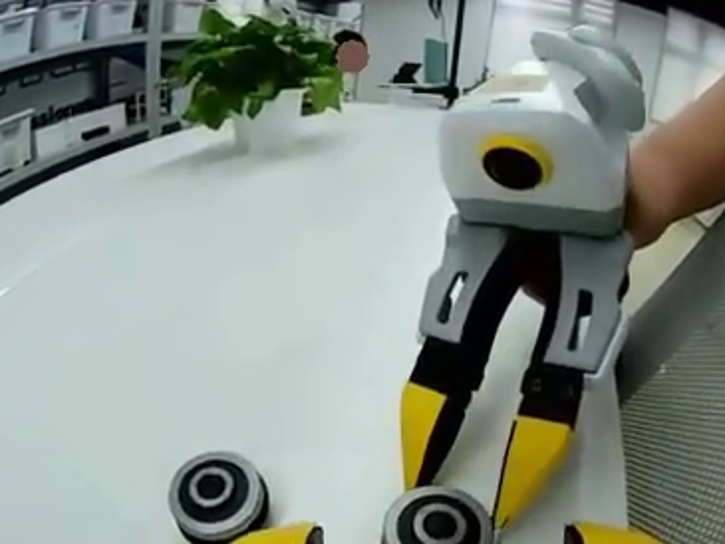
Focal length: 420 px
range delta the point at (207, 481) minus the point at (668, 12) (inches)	-133.0
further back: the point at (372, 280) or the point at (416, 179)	point at (416, 179)
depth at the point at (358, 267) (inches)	13.9
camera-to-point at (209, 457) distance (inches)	6.3
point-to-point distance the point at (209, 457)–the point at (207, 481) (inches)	0.5
